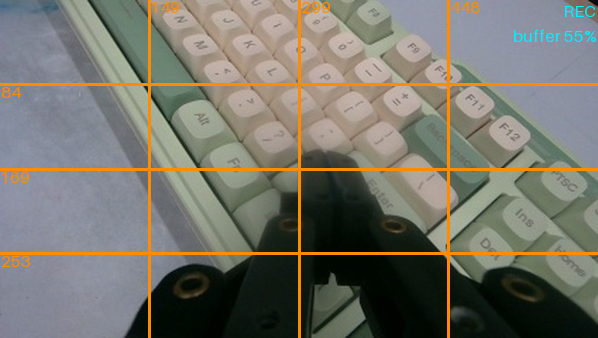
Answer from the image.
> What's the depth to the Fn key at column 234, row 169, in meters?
about 0.108 m
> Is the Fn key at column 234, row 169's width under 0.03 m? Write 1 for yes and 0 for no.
1
